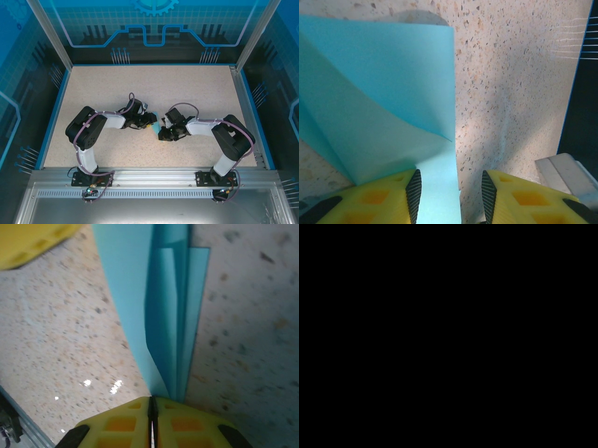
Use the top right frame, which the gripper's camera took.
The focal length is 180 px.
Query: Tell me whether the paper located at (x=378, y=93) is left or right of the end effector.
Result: Left.
